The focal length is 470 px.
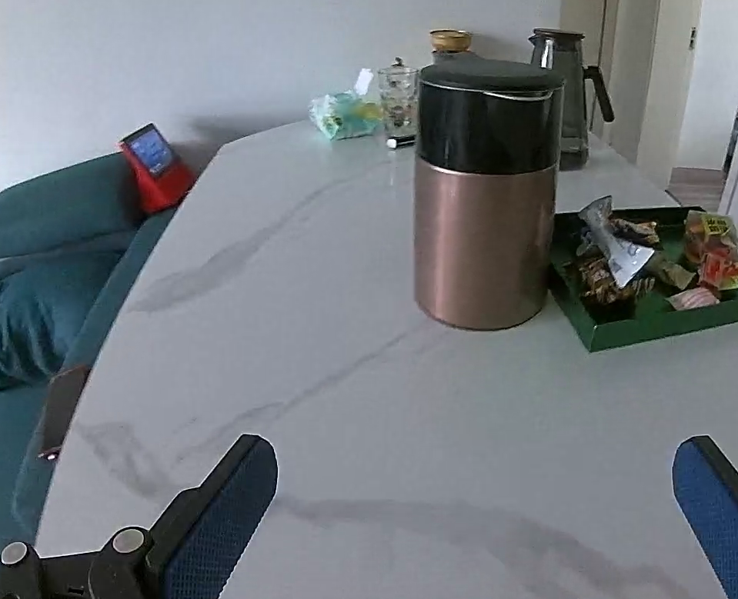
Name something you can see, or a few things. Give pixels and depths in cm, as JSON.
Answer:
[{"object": "marble table", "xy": [392, 400], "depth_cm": 40.5}]

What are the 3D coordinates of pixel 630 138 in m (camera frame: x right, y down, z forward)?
(1.426, -0.929, 2.245)

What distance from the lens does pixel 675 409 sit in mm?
347

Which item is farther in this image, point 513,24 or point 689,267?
point 513,24

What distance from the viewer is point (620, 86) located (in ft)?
7.037

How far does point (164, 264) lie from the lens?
2.070 ft

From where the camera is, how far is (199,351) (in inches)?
18.83

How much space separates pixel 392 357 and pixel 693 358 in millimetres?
306

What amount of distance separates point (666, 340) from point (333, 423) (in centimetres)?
34.1

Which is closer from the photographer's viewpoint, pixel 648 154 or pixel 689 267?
pixel 689 267

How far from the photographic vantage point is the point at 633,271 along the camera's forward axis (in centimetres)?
42.0

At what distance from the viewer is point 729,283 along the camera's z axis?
438mm

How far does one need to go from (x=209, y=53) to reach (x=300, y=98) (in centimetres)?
28.0

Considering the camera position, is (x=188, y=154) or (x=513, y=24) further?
(x=188, y=154)

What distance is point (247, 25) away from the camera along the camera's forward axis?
1012 mm

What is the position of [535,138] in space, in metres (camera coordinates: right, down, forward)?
(0.132, -0.133, 0.354)

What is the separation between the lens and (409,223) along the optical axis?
0.646 meters

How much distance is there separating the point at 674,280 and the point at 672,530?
1.033ft
